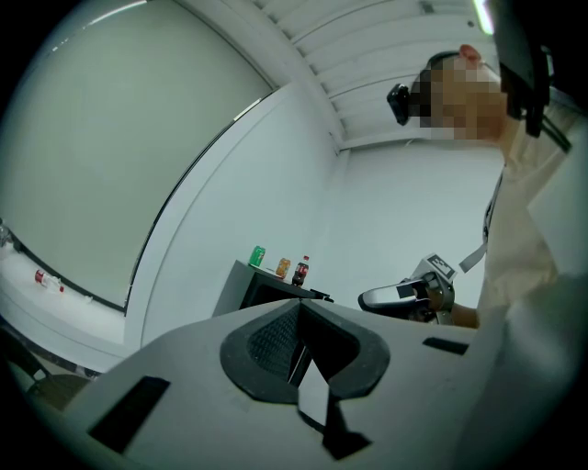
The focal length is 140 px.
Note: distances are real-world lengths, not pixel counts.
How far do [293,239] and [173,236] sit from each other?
2.674 feet

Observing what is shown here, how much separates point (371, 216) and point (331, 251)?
0.451 m

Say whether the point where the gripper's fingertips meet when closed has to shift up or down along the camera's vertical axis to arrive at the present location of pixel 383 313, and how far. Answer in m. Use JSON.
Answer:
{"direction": "down", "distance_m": 0.068}

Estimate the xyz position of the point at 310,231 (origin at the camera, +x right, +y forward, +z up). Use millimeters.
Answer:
(132, 1267, 21)

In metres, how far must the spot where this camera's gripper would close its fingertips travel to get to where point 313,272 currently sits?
1.021

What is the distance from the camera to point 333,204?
4.276ft

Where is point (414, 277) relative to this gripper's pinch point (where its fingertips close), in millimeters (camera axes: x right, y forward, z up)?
(209, 93, -27)

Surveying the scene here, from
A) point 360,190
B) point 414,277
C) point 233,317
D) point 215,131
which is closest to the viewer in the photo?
point 233,317

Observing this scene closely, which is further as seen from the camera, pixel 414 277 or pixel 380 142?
pixel 380 142

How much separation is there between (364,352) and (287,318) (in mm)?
57

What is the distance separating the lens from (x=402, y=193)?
99.2 cm

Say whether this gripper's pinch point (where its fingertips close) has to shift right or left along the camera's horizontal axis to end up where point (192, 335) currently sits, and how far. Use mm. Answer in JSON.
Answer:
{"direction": "left", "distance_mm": 58}

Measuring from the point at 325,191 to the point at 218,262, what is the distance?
1.205 meters

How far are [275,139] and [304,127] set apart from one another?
0.444 metres

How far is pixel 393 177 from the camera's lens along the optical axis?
3.621ft

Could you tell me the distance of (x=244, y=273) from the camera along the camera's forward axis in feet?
1.743

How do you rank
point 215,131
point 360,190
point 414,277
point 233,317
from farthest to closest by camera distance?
point 360,190, point 215,131, point 414,277, point 233,317

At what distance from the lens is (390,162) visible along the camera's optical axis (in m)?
1.193

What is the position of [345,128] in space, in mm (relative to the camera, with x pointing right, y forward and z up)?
(629, 1463, 1358)

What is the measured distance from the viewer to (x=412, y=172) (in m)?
1.017

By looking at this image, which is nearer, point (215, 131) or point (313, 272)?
point (215, 131)

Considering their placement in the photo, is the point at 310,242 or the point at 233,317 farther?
the point at 310,242

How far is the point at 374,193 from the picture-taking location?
45.11 inches

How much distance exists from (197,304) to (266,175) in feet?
2.872

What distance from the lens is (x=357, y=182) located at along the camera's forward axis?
1.309m

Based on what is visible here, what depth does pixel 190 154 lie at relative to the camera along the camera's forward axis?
610 millimetres

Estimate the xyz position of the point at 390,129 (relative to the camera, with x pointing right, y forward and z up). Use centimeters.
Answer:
(109.4, 119.8, 121.4)
